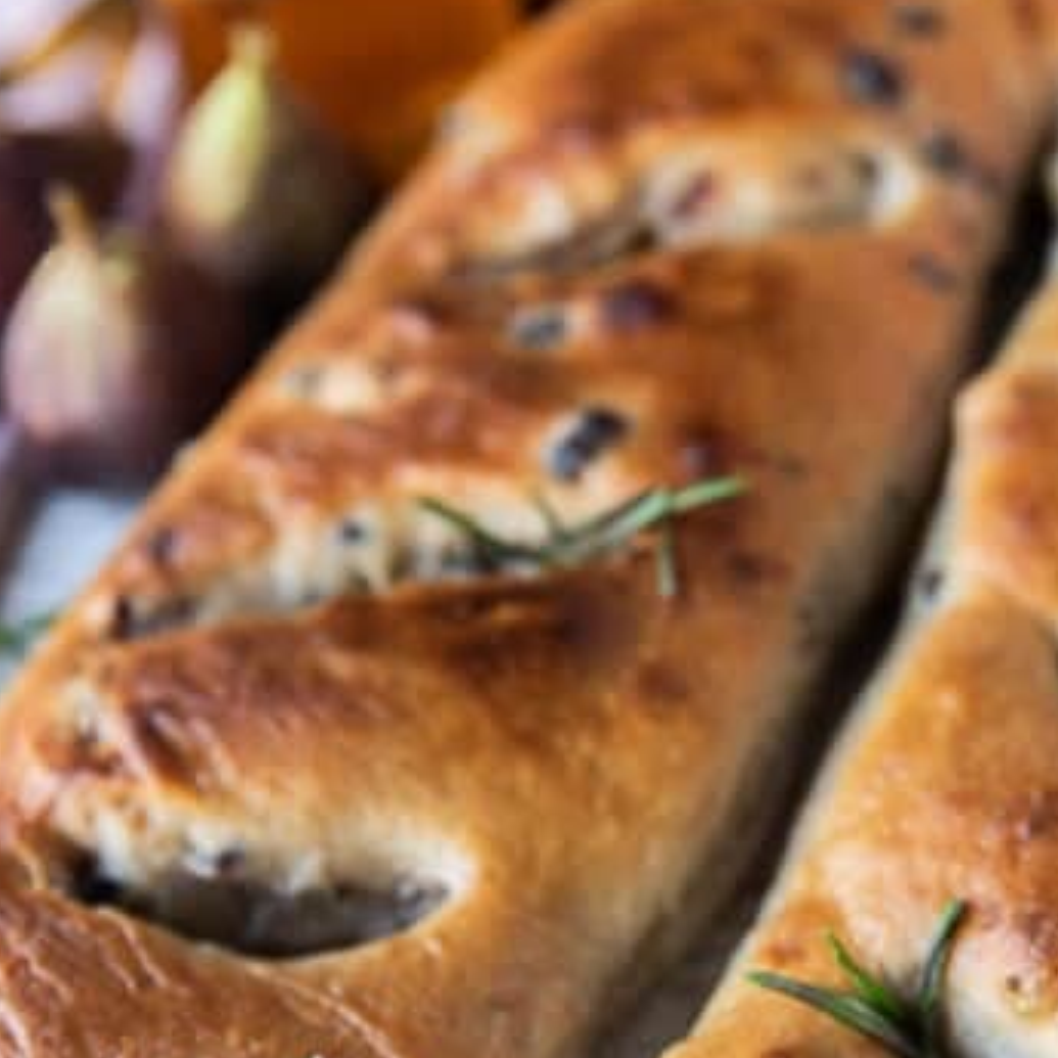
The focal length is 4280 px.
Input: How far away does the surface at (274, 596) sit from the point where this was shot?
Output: Depth: 69.8cm.
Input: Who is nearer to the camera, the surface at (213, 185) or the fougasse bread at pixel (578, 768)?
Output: Looks like the fougasse bread at pixel (578, 768).
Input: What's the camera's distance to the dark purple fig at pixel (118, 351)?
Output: Somewhere near 75.1cm.
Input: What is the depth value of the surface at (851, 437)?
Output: The camera is 71.4cm from the surface at (851, 437).
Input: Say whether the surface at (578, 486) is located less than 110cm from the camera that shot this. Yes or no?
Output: yes
